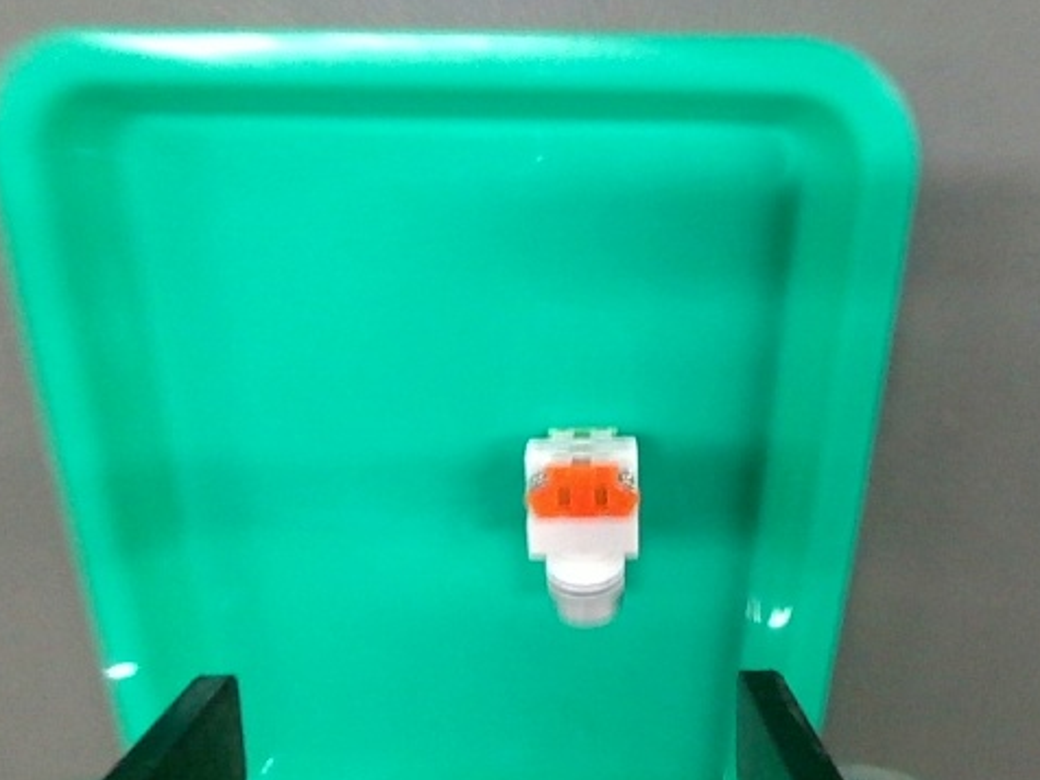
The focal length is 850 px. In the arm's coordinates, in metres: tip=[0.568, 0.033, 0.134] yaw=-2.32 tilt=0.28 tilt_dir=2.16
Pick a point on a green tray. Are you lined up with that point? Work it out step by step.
Green tray: at (324, 267)
Spot straight below the gripper: (537, 471)
Gap right in the picture ≈ -0.071 m
Gap up in the picture ≈ 0.063 m
Picture right, in the arm's axes = (cos(yaw), sin(yaw)) = (cos(-2.32), sin(-2.32)) = (-0.681, -0.732)
Picture up, in the arm's axes = (-sin(yaw), cos(yaw)) = (0.732, -0.681)
Move = gap right * picture right + gap up * picture up = -0.071 * (-0.681, -0.732) + 0.063 * (0.732, -0.681) = (0.094, 0.009) m
Target = tip + move = (0.568, 0.033) + (0.094, 0.009) = (0.662, 0.042) m
Distance to move = sqrt(0.094^2 + 0.009^2) = 0.094 m
Lined up (within 0.02 m)? 0.094 >= 0.02, so no
